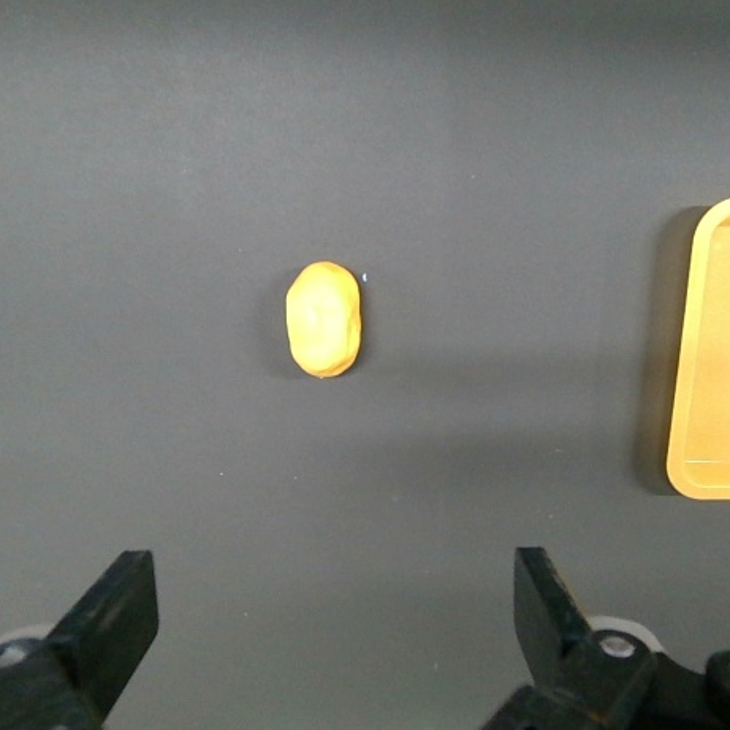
How far must the arm move sideways so the gripper is aligned with the potato at (325, 319)? A rough figure will do. -> Left 29 mm.
Distance the end effector must still advance to draw even with the potato at (325, 319)? A rough figure will do. -> 321 mm.
What's the image-vertical offset of the potato at (325, 319) from the gripper's line in the wrist camera? A rough figure will do. -> Up 64 mm.
